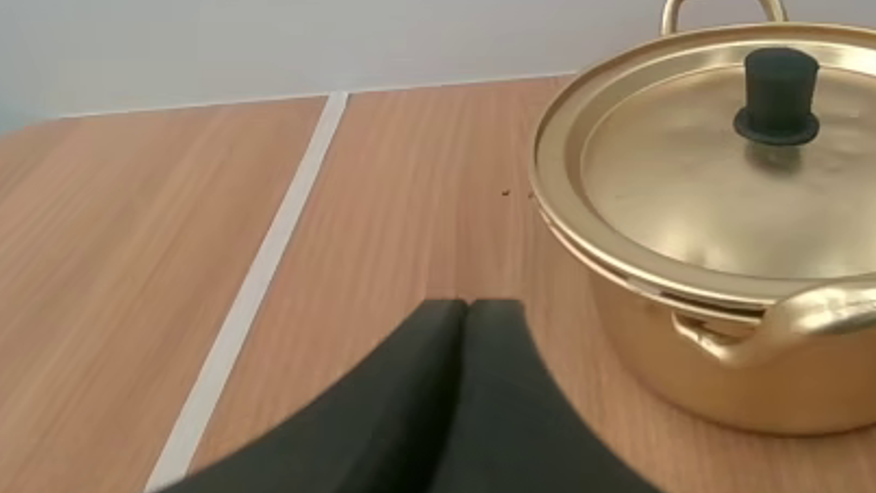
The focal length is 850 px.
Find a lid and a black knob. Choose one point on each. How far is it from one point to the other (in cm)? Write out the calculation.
Lid: pixel (746, 163), depth ~ 26.2 cm
Black knob: pixel (779, 72), depth ~ 26.5 cm
Gap in the image plane ~ 3.0 cm
Depth gap = 26.5 - 26.2 = 0.3 cm
Total distance = sqrt(gap in the image plane**2 + depth gap**2) = sqrt(3.0**2 + 0.3**2) = 3.0 cm
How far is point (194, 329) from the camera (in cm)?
33.3
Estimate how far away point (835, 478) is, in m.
0.25
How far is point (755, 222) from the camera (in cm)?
24.4
